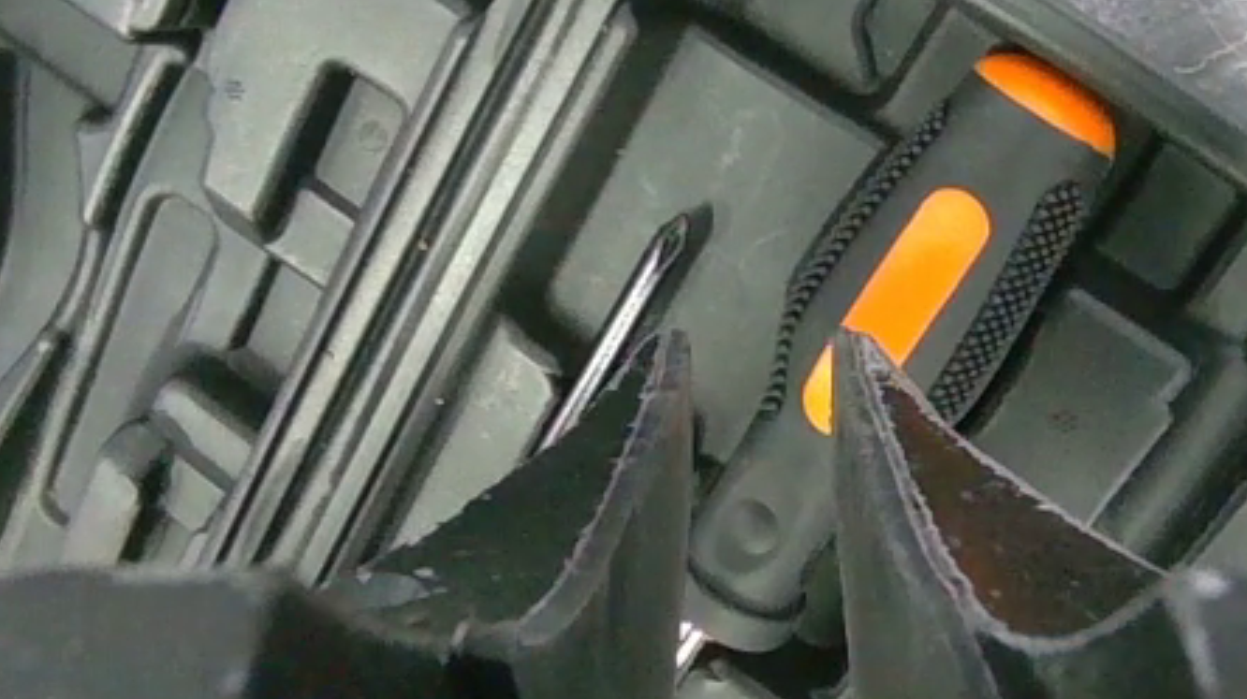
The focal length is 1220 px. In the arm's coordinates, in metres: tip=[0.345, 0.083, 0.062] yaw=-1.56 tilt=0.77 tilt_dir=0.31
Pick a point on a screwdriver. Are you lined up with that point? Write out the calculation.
Screwdriver: pixel (931, 268)
Spot straight below the gripper: (820, 303)
Offset right in the image ~ 0.016 m
Offset up in the image ~ 0.007 m
Image right, in the arm's axes = (cos(yaw), sin(yaw)) = (cos(-1.56), sin(-1.56)) = (0.011, -1.000)
Image up, in the arm's axes = (-sin(yaw), cos(yaw)) = (1.000, 0.011)
Move = offset right * image right + offset up * image up = 0.016 * (0.011, -1.000) + 0.007 * (1.000, 0.011) = (0.007, -0.016) m
Target = tip + move = (0.345, 0.083) + (0.007, -0.016) = (0.352, 0.067) m
Length of the move = sqrt(0.007**2 + (-0.016)**2) = 0.017 m
Lined up (within 0.02 m)? 0.017 < 0.02, so yes
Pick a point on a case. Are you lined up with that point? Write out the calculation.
Case: pixel (178, 158)
Spot straight below the gripper: (820, 303)
Offset right in the image ~ -0.129 m
Offset up in the image ~ 0.015 m
Image right, in the arm's axes = (cos(yaw), sin(yaw)) = (cos(-1.56), sin(-1.56)) = (0.011, -1.000)
Image up, in the arm's axes = (-sin(yaw), cos(yaw)) = (1.000, 0.011)
Move = offset right * image right + offset up * image up = -0.129 * (0.011, -1.000) + 0.015 * (1.000, 0.011) = (0.014, 0.129) m
Target = tip + move = (0.345, 0.083) + (0.014, 0.129) = (0.359, 0.212) m
Length of the move = sqrt(0.014**2 + 0.129**2) = 0.130 m
Lined up (within 0.02 m)? 0.130 >= 0.02, so no
